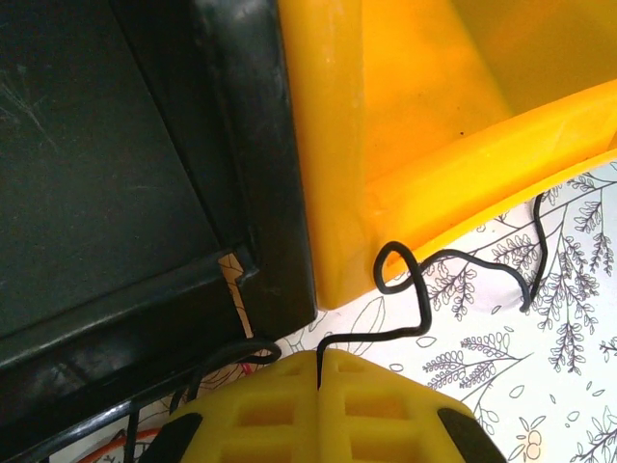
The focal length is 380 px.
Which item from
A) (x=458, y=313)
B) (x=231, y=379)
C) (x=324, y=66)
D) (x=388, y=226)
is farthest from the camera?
(x=458, y=313)

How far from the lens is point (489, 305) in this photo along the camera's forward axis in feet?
0.421

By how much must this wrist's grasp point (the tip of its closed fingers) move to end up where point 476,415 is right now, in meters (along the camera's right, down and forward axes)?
(0.051, 0.024, 0.026)

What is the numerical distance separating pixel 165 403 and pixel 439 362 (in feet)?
0.270

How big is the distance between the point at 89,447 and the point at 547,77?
0.179m

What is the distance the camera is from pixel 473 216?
9.4cm

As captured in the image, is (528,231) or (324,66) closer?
(324,66)

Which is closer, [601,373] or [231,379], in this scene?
[231,379]

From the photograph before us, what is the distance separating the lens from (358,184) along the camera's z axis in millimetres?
66

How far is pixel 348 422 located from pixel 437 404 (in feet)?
0.054

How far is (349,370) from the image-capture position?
81mm

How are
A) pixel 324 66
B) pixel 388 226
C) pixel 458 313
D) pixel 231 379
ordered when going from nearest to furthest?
pixel 324 66, pixel 388 226, pixel 231 379, pixel 458 313

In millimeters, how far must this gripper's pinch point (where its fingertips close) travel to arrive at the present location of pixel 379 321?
31

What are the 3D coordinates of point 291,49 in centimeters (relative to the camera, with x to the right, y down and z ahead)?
(-0.3, -2.4, 4.9)

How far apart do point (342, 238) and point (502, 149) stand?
46 millimetres

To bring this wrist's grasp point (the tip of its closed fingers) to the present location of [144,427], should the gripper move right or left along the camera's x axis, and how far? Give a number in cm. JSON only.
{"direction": "left", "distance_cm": 4.5}

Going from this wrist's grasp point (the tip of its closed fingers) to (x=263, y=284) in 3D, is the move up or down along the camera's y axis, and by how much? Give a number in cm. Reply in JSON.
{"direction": "up", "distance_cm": 2.5}

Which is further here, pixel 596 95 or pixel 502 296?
pixel 502 296

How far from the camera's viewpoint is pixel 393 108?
130 millimetres

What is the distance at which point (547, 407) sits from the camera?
0.413 feet

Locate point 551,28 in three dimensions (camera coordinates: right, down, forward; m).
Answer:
(0.081, -0.068, 0.125)

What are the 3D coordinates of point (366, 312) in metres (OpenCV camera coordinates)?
(0.017, 0.025, 0.117)

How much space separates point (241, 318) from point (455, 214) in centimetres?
5.5

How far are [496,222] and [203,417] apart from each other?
0.387ft

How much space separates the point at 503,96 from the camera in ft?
0.470

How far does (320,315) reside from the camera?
0.374 feet

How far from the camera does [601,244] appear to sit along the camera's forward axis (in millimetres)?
146
